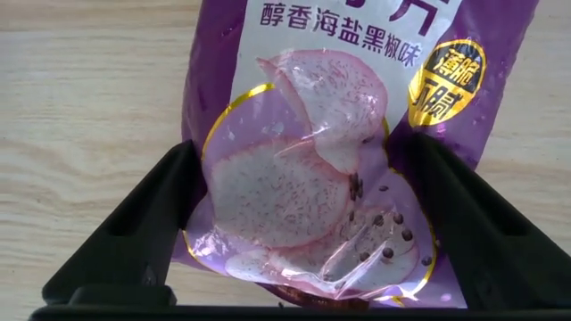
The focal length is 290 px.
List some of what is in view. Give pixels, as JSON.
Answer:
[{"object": "purple chip bag", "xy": [303, 178]}]

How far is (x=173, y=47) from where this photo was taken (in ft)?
0.60

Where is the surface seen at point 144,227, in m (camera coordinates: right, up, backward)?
(-0.038, -0.019, -0.080)

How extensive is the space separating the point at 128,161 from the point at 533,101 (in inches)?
9.14

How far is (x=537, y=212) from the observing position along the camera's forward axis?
15.9cm

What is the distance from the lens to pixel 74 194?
0.18m

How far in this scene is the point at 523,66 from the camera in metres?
0.16

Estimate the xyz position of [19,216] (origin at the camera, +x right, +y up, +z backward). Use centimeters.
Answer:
(-16.2, -3.5, -17.8)

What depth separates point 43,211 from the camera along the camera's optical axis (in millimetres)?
177

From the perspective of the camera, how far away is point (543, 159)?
0.514ft

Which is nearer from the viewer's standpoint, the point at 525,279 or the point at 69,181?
the point at 525,279

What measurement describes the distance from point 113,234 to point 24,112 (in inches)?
6.48

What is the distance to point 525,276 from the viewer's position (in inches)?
2.60

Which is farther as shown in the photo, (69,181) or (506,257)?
(69,181)

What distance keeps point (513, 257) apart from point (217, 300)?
14.6cm

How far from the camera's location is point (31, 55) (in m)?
0.19

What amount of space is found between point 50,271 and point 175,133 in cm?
11.2
